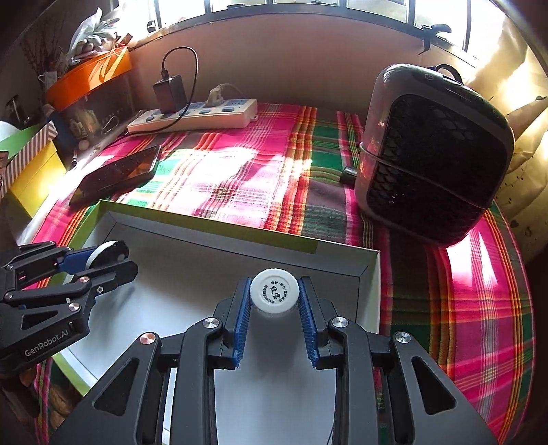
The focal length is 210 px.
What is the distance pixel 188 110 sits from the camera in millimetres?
299

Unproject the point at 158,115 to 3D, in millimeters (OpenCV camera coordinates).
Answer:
(-213, -214, 309)

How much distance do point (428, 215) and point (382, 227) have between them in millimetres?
46

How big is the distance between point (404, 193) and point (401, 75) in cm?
8.2

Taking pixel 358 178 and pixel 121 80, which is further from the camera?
pixel 121 80

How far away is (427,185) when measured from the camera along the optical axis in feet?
0.367

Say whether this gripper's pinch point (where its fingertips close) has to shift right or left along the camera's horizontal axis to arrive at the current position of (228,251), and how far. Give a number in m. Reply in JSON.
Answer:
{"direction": "left", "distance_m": 0.033}

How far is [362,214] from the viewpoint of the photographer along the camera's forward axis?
17.3 cm

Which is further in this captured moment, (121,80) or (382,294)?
(121,80)

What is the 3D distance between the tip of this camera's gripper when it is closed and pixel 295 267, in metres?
0.025

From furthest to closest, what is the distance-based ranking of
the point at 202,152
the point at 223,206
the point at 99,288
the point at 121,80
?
the point at 121,80
the point at 202,152
the point at 223,206
the point at 99,288

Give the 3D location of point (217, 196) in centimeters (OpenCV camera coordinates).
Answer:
(-5.2, -3.1, 19.4)

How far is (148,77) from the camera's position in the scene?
0.370 metres

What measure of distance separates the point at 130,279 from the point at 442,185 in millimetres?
232

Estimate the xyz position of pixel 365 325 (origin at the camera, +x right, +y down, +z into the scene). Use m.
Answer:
(0.051, 0.052, 0.099)

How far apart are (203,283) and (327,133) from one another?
0.251 metres

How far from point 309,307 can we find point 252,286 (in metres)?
0.035

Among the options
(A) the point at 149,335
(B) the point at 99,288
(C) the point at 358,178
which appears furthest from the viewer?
(C) the point at 358,178

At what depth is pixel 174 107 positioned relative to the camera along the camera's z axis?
29.2 centimetres

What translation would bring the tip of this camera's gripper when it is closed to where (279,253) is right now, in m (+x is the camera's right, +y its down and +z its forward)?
(0.004, -0.021, 0.009)

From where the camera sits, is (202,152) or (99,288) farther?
(202,152)

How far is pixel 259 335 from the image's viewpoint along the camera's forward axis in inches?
4.64

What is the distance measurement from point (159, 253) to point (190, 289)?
0.150 feet

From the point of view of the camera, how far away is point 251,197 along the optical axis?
0.627 feet

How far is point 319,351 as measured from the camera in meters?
0.066

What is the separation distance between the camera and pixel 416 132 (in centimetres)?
9.5

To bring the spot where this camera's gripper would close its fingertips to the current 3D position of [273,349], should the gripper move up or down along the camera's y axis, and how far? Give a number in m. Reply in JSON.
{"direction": "down", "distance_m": 0.035}
